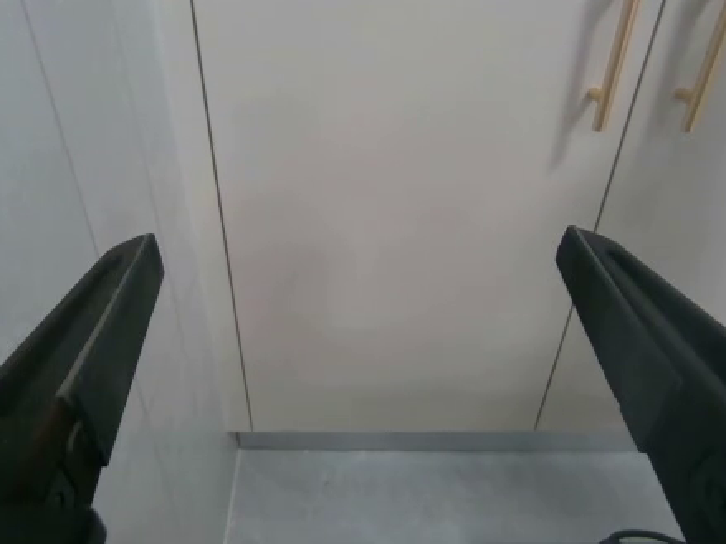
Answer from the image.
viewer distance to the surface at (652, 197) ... 0.581 m
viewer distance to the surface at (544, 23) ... 0.478 m
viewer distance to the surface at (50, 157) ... 0.289 m
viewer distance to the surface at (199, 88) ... 0.483 m
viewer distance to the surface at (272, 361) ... 0.677 m
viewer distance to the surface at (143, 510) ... 0.419 m
